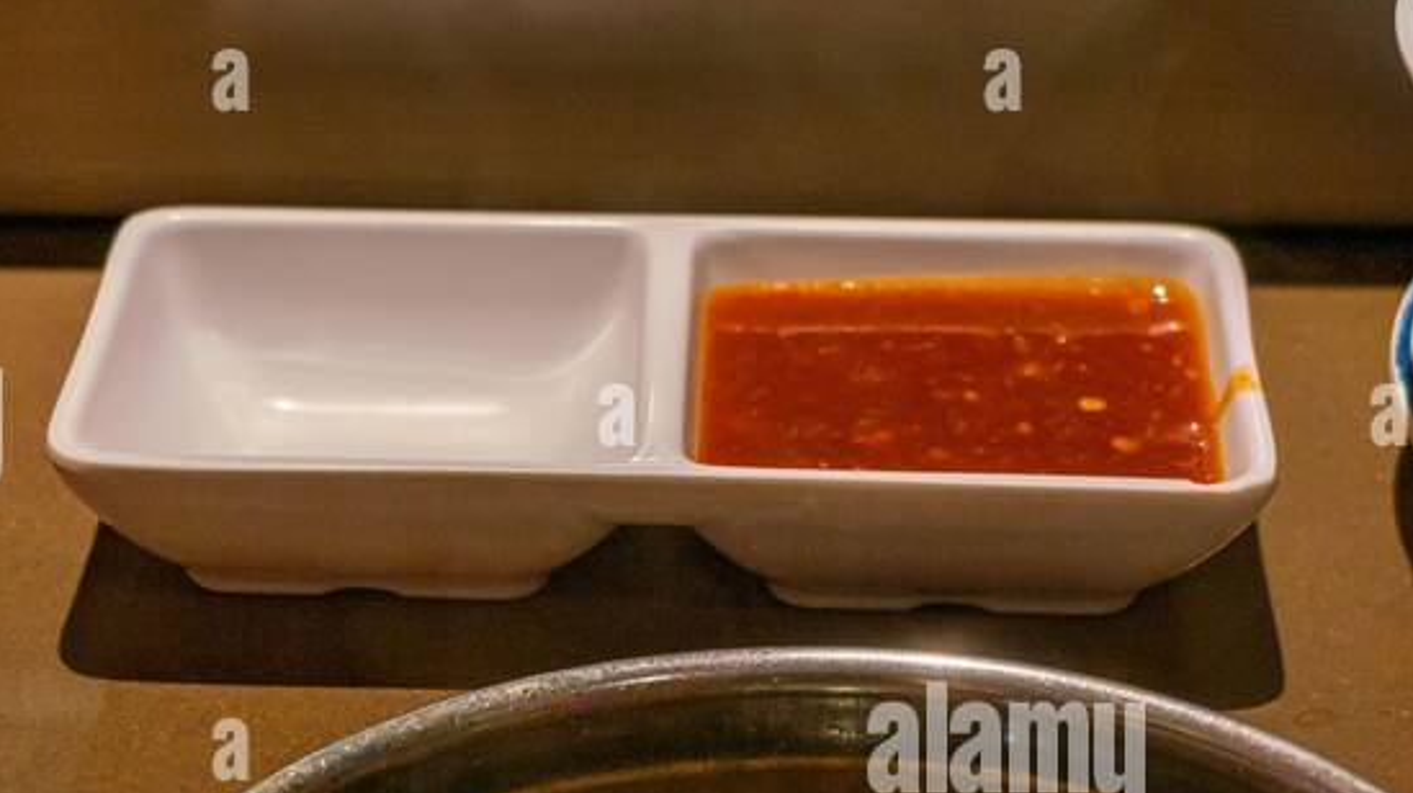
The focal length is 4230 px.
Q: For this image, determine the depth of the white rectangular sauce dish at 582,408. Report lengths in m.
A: Maybe 0.506 meters.
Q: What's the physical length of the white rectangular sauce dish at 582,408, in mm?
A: About 141 millimeters, I think.
